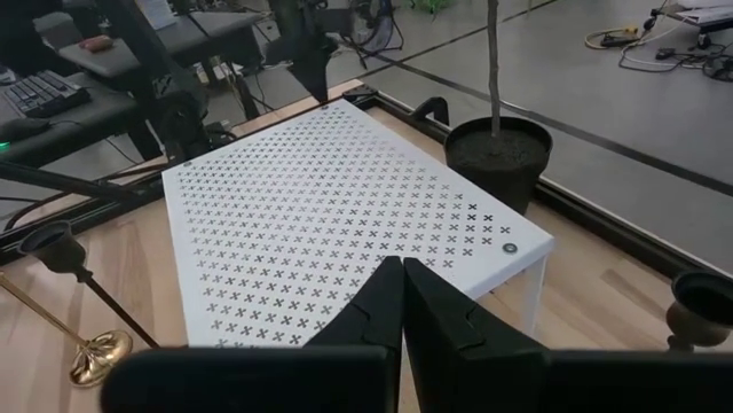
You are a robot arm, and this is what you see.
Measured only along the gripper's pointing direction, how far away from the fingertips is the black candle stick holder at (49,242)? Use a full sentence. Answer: The along-axis distance from the fingertips to the black candle stick holder at (49,242) works out to 13.1 centimetres.
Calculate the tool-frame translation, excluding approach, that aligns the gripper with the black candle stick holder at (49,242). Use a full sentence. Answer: The in-plane displacement from the gripper axis to the black candle stick holder at (49,242) amounts to 22.9 centimetres to the left and 5.5 centimetres down.
